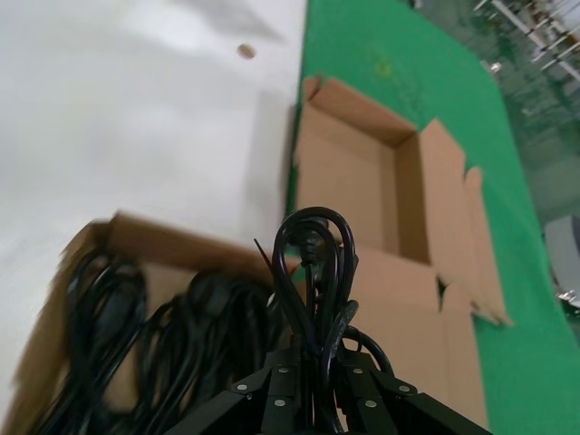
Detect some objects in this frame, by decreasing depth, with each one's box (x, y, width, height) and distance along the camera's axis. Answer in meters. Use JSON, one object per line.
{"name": "open cardboard box", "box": [295, 77, 216, 350], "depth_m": 0.500}
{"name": "open cardboard box", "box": [2, 213, 270, 222], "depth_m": 0.326}

